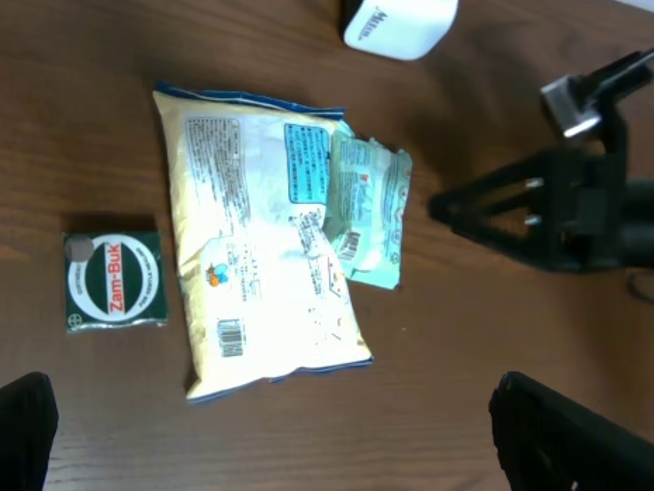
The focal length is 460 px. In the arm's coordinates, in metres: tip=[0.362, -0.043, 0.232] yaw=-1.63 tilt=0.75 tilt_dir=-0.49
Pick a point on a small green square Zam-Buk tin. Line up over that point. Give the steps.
Small green square Zam-Buk tin: pixel (114, 259)
Where the gripper would land: (142, 353)
Offset right in the image ≈ -0.024 m
Offset up in the image ≈ 0.061 m
Image right, in the arm's axes = (cos(yaw), sin(yaw)) = (cos(-1.63), sin(-1.63)) = (-0.059, -0.998)
Image up, in the arm's axes = (-sin(yaw), cos(yaw)) = (0.998, -0.059)
Move = offset right * image right + offset up * image up = -0.024 * (-0.059, -0.998) + 0.061 * (0.998, -0.059) = (0.062, 0.020) m
New position = tip + move = (0.362, -0.043) + (0.062, 0.020) = (0.424, -0.023) m
Distance to move = sqrt(0.062^2 + 0.020^2) = 0.065 m
Lined up before the move (within 0.02 m)? 0.065 >= 0.02, so no
